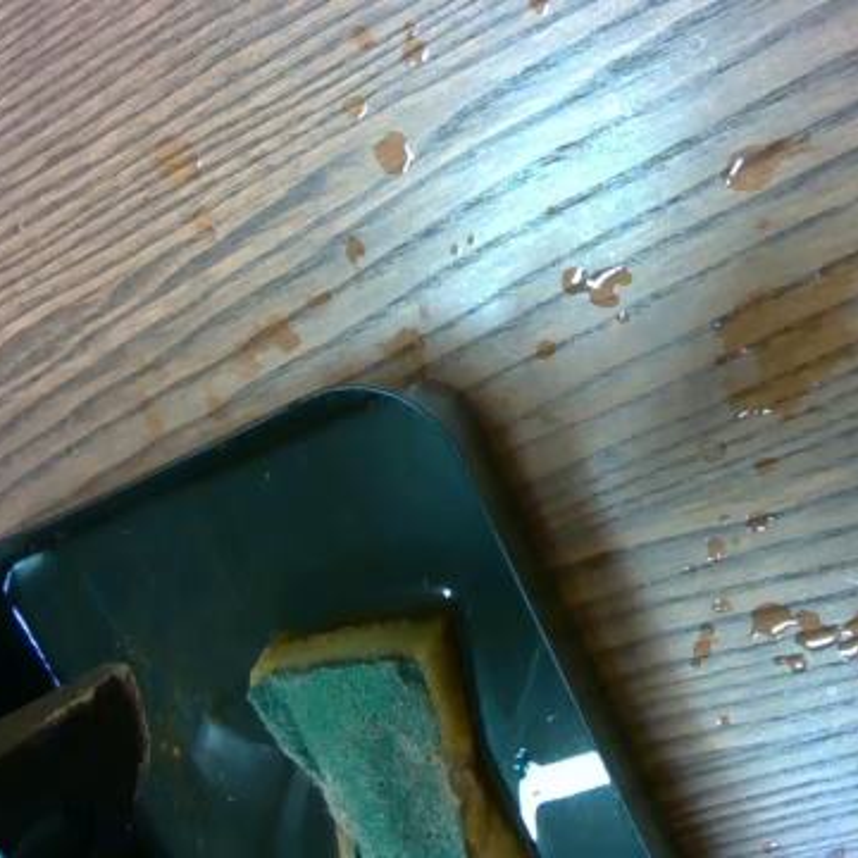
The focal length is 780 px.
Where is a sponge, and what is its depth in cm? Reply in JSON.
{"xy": [363, 740], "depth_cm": 20.5}
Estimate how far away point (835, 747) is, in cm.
21.1
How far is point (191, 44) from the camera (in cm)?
19.7
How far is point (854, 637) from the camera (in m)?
0.202
